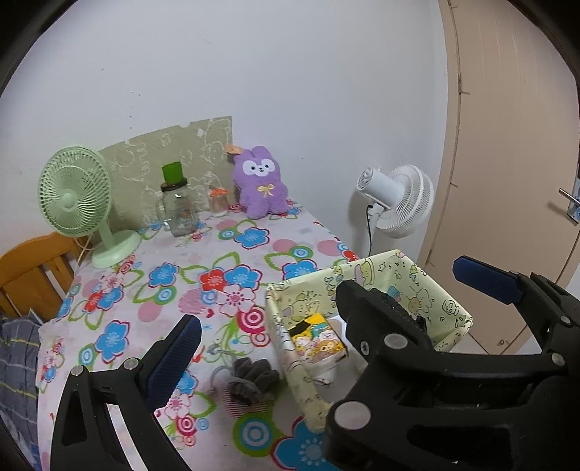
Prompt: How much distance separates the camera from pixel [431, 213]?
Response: 1.091 meters

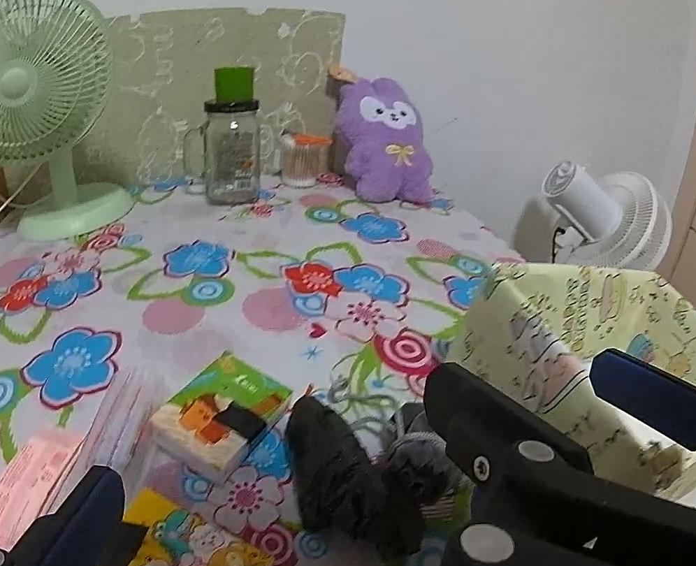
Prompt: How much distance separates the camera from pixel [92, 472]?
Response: 0.086 meters

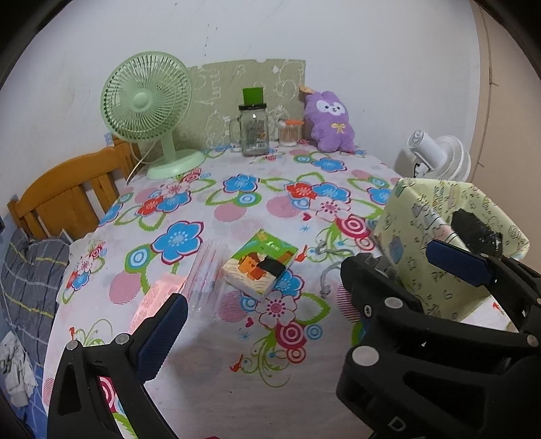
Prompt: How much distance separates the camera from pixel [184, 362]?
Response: 0.153 meters

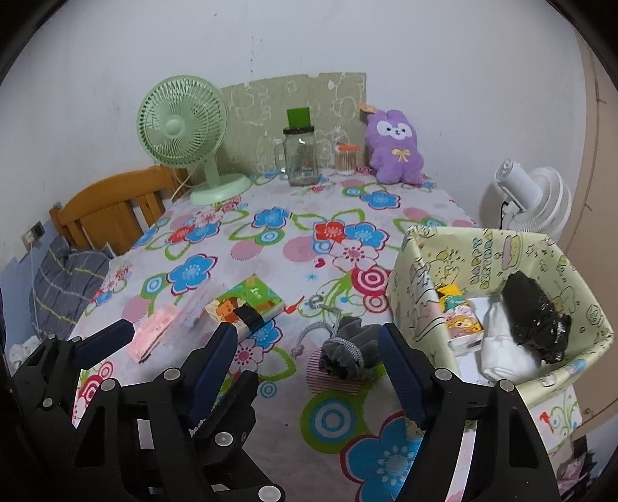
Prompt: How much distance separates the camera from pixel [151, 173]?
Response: 0.607 meters

